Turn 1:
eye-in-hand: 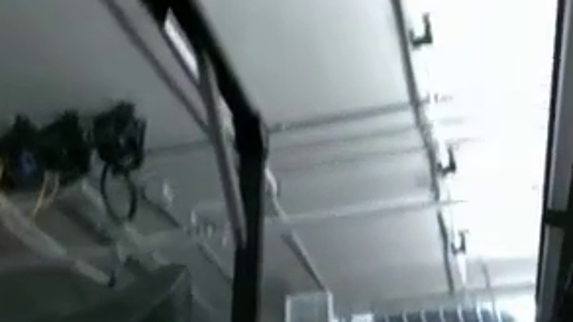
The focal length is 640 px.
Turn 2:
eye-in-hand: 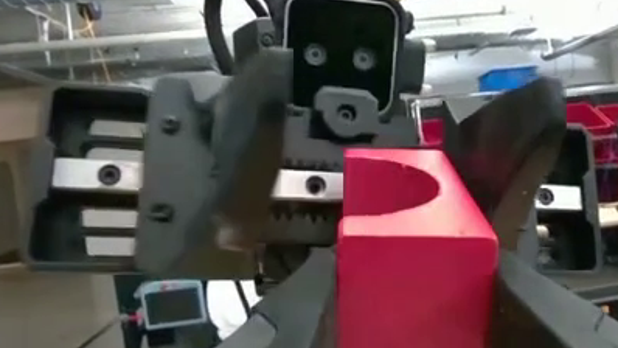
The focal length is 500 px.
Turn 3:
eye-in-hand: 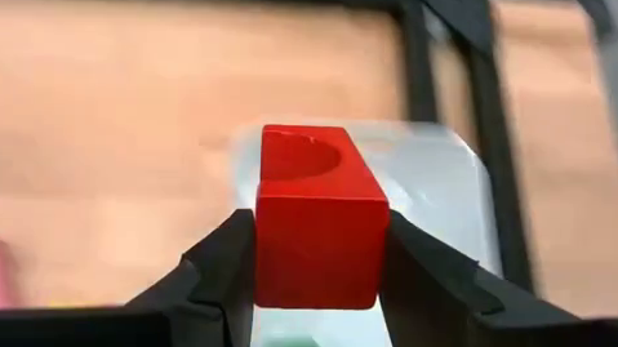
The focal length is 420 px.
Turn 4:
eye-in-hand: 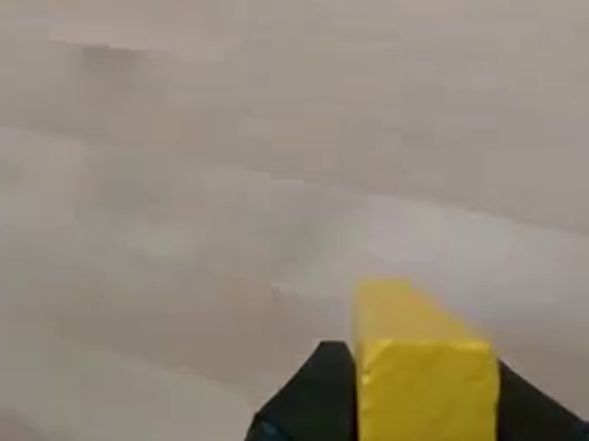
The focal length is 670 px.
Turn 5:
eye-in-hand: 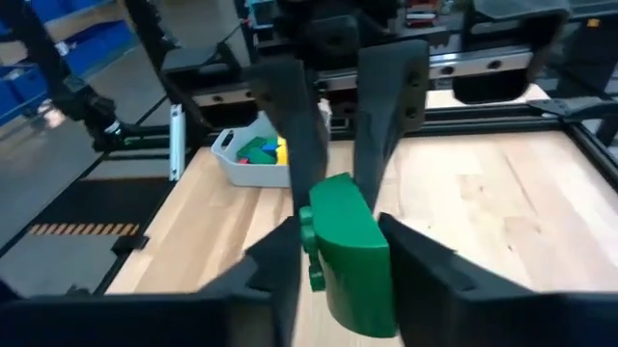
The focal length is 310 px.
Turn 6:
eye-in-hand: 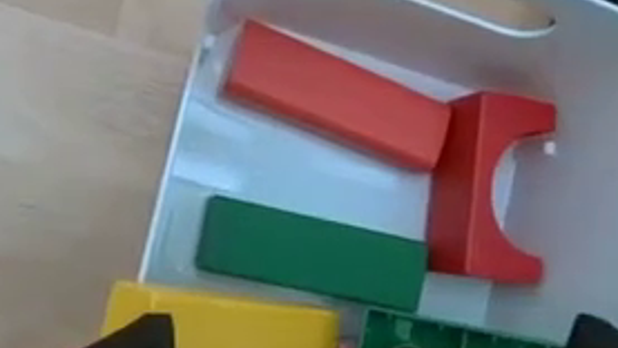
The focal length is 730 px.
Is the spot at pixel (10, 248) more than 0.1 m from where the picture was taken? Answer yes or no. Yes.
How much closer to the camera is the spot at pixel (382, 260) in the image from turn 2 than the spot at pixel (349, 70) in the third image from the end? 0.2 m.
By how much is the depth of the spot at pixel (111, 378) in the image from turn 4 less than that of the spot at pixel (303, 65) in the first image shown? 2.5 m.
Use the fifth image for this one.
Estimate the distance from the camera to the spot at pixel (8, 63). 2.4 m.
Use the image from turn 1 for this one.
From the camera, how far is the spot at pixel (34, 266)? 4.2 m.
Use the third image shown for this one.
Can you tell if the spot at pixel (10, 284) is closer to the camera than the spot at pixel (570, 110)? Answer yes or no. Yes.
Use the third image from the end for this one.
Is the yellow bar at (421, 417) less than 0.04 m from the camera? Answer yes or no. No.
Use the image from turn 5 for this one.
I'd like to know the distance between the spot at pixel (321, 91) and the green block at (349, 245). 0.1 m.
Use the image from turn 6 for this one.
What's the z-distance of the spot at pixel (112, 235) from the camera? 0.2 m.
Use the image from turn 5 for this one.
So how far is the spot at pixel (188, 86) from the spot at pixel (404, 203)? 0.4 m.
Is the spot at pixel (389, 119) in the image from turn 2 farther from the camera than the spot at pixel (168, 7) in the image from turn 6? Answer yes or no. No.
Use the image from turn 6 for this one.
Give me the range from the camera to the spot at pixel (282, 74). 0.2 m.
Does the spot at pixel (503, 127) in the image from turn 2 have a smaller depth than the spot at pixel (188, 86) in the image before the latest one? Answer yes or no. Yes.
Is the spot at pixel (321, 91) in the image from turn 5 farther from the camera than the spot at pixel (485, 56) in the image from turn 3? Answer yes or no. No.
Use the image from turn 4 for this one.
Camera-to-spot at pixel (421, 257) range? 0.3 m.
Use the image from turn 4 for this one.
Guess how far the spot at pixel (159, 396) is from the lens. 0.3 m.
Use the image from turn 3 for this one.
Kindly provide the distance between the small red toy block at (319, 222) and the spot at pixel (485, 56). 0.3 m.
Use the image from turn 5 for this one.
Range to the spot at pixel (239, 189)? 0.6 m.
